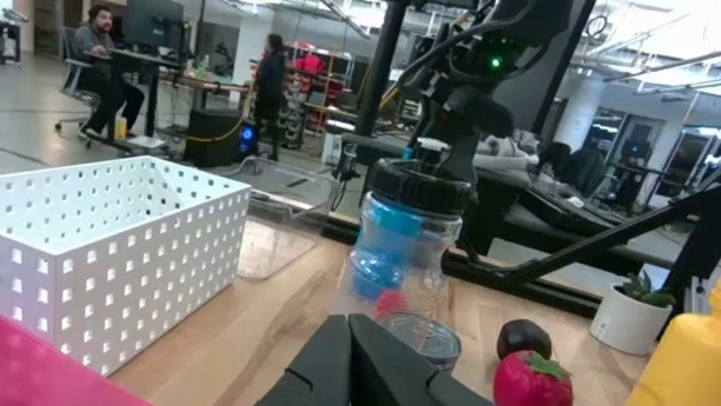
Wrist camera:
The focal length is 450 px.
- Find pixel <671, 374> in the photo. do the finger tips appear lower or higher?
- higher
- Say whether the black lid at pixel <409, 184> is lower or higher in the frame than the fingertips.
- higher
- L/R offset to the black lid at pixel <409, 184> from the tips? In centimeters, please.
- 5 cm to the right
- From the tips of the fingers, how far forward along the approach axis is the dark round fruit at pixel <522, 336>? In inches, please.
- 13 in
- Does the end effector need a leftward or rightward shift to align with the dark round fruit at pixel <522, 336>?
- right
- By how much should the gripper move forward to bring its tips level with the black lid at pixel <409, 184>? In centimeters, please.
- 18 cm
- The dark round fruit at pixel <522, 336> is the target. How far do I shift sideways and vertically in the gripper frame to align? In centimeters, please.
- 22 cm to the right, 19 cm down
